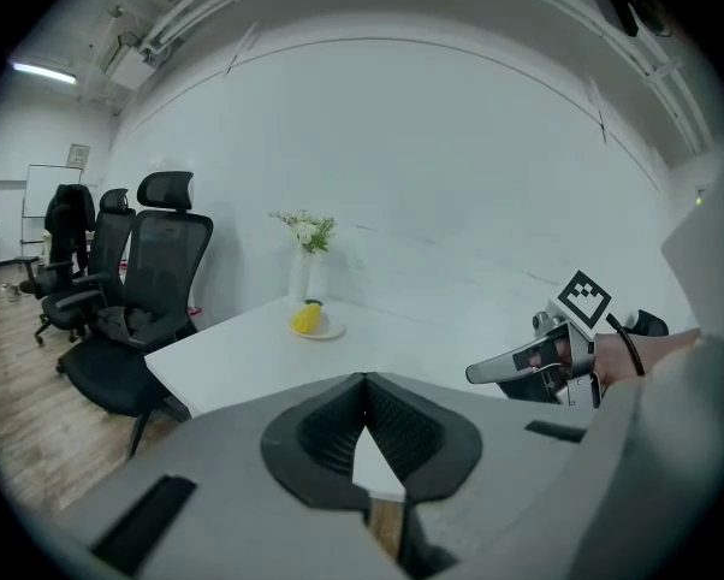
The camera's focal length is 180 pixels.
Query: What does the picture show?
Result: A wide-angle view from a gripper shows a white table with a vase of flowers and a yellow object on a plate, black office chairs to the left, and a hand holding another device with a square marker on the right.
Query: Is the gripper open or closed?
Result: The gripper looks closed, with its black finger tips meeting.
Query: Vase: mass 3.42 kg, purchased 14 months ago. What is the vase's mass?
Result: The vase's mass is 3.42 kg.
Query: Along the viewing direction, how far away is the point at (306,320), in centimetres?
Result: ~44.5 cm
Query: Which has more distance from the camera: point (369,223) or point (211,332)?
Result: point (369,223)
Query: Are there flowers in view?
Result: Yes, there are white flowers with green leaves in a vase.
